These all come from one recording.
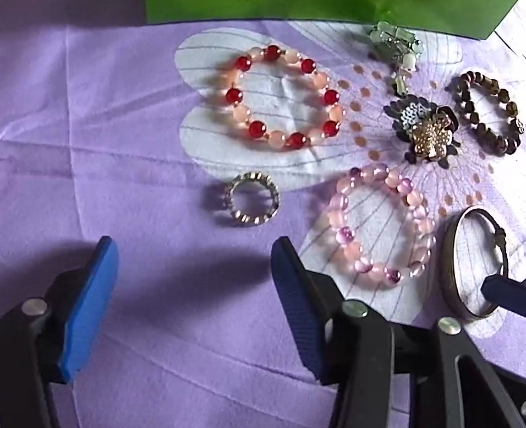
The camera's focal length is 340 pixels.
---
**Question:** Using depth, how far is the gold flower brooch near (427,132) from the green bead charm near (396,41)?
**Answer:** They're about 6.4 cm apart.

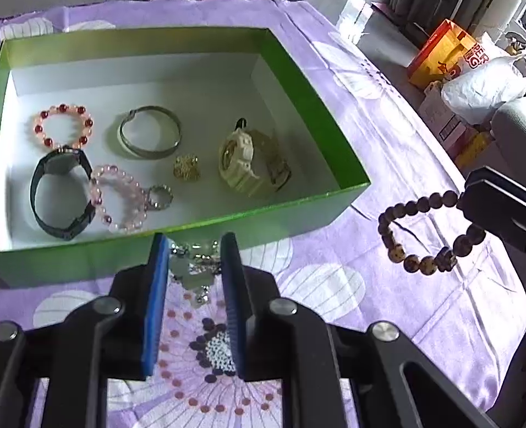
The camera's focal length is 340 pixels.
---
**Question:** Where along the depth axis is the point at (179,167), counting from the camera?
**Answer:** Looks like 28.2 cm.

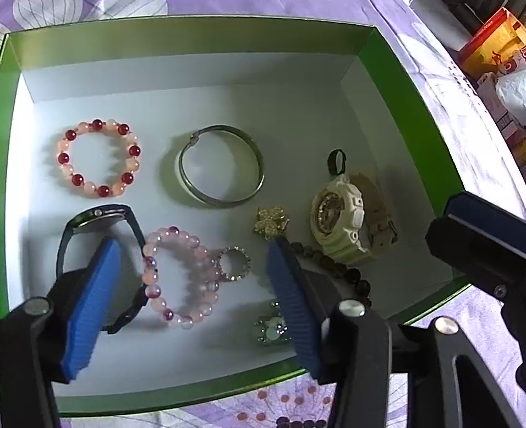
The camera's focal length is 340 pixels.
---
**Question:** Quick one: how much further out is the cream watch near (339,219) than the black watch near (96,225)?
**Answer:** Just about 3.0 cm.

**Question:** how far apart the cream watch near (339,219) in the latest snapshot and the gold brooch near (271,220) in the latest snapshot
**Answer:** Best guess: 4.3 cm.

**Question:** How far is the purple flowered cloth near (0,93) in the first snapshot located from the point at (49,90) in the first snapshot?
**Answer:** About 2.9 cm apart.

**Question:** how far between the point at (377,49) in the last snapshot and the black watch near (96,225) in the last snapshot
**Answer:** 24.5 cm or so.

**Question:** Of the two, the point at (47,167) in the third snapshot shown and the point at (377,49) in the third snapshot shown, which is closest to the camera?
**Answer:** The nearer one is the point at (47,167) in the third snapshot shown.

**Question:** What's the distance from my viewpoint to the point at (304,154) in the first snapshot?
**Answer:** Around 15.2 cm.

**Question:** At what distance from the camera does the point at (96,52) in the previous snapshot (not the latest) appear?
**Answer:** I'd say 26.3 cm.

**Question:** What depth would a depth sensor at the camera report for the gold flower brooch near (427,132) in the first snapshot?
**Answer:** It's roughly 15.7 cm from the lens.

